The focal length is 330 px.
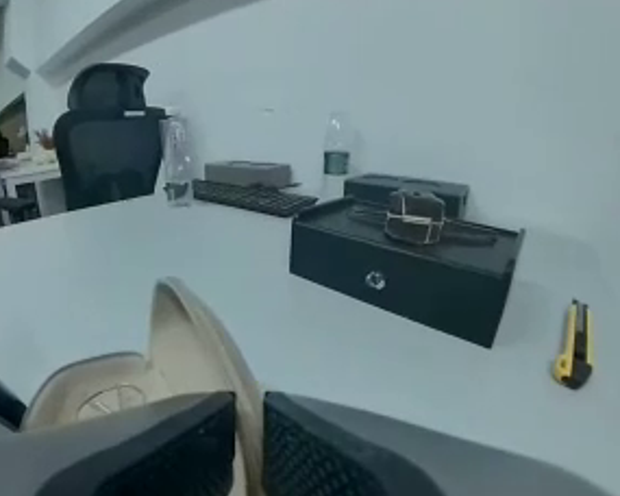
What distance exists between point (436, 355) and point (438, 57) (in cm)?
65.2

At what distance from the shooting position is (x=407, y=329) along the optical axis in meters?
0.31

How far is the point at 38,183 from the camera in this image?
1.81 metres

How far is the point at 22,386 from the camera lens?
192 mm

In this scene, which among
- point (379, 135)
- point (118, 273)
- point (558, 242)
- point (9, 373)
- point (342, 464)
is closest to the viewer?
point (342, 464)

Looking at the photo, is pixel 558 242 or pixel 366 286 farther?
pixel 558 242

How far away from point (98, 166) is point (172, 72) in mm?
528

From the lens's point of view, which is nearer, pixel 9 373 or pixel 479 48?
pixel 9 373

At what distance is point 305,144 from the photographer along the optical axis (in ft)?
2.99

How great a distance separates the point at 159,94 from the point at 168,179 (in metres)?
0.79

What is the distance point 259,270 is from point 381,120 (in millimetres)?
539

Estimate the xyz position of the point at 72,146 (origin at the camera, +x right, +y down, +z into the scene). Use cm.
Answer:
(-68.5, -29.6, 78.3)

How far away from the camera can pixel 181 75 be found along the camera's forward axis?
111.7 centimetres

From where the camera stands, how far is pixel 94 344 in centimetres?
25.5

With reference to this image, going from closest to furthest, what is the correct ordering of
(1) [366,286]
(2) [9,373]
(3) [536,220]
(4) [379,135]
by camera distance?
(2) [9,373] < (1) [366,286] < (3) [536,220] < (4) [379,135]

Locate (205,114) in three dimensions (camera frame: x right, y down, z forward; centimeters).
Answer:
(-37.2, -49.1, 110.3)

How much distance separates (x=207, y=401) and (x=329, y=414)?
0.124ft

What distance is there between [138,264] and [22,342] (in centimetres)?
19.9

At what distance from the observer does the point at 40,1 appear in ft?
5.05

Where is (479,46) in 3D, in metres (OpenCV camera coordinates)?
(0.366, -0.408, 0.598)

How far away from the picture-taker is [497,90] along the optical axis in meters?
0.61

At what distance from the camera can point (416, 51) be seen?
67.1 centimetres

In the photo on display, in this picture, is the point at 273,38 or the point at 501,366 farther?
the point at 273,38
